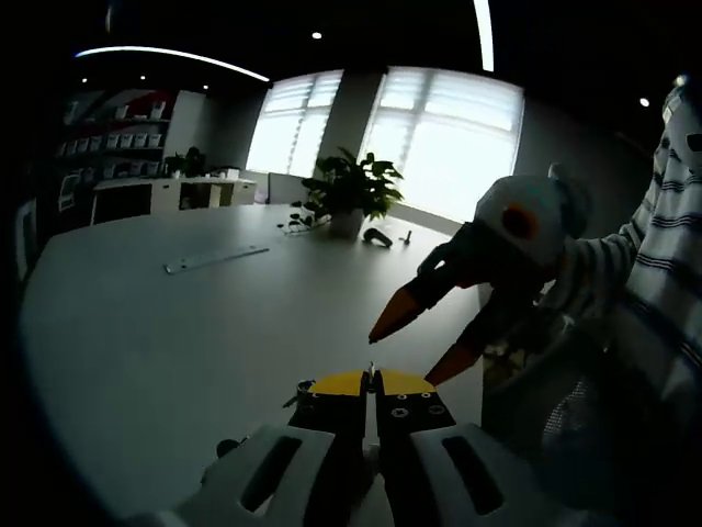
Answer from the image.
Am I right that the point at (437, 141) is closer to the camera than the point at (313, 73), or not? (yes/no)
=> yes
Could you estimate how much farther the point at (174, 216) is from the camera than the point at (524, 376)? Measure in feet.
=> 1.4
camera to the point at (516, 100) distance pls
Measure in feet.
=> 5.4
